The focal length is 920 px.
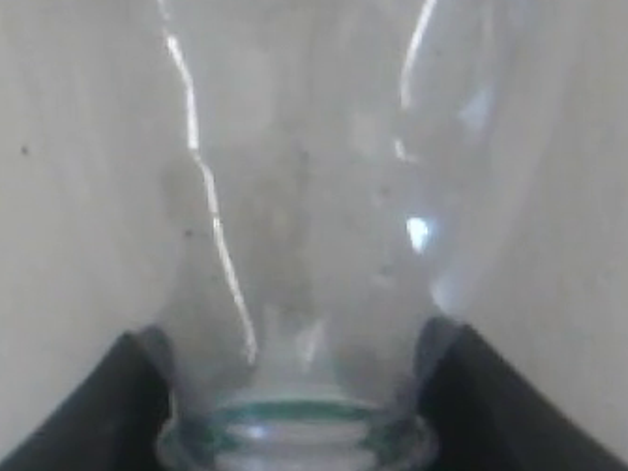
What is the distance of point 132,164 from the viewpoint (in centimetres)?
14.2

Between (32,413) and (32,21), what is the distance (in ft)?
0.199

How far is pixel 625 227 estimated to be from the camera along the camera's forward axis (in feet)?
0.455

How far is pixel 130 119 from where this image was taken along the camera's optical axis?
0.142 m

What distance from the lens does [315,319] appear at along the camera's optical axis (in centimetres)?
13.9

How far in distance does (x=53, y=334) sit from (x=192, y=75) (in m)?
0.045

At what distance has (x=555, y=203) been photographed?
0.459ft

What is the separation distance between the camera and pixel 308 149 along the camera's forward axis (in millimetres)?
140

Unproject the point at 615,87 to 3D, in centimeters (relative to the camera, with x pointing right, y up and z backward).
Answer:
(4.5, 2.2, -13.9)

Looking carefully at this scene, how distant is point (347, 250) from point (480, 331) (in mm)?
23

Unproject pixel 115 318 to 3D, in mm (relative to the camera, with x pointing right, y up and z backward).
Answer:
(-31, -13, -143)

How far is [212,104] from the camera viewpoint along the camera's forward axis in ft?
0.461

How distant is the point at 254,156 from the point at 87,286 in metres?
0.033

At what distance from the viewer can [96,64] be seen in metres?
0.143

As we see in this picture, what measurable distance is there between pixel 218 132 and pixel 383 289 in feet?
0.114

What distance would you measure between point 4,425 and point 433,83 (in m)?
0.084

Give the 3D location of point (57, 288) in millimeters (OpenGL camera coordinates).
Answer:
(-40, -8, -142)

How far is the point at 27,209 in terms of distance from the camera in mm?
142
